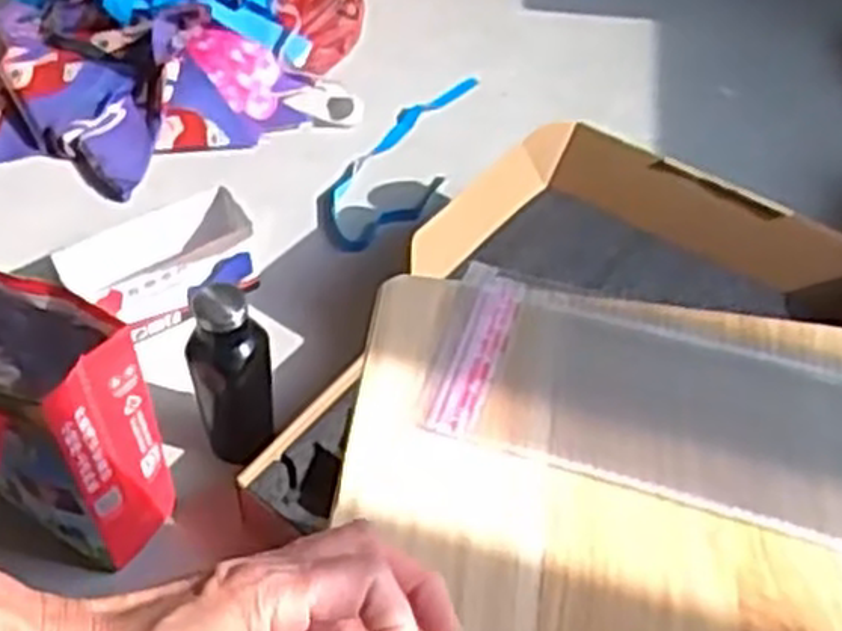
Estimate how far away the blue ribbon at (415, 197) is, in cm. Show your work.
Edges: (479, 83), (328, 237)
True span ≈ 27.2 cm
Span in pixels = sqrt((479 - 328)^2 + (237 - 83)^2) = 216 px
Focal length ≈ 1050 px
Depth = focal length * true span / span in pixels = 1050 * 27.2 / 216 = 132.2 cm
